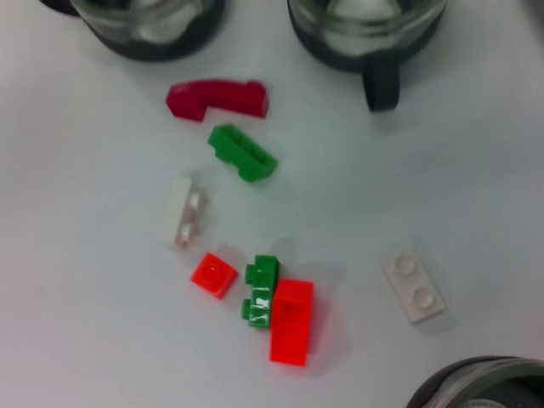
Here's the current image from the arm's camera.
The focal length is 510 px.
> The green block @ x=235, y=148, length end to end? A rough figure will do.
approx. 0.03 meters
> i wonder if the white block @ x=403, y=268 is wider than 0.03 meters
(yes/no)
no
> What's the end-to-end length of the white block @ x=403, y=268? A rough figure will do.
approx. 0.03 meters
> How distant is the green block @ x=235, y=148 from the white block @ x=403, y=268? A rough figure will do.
approx. 0.10 meters
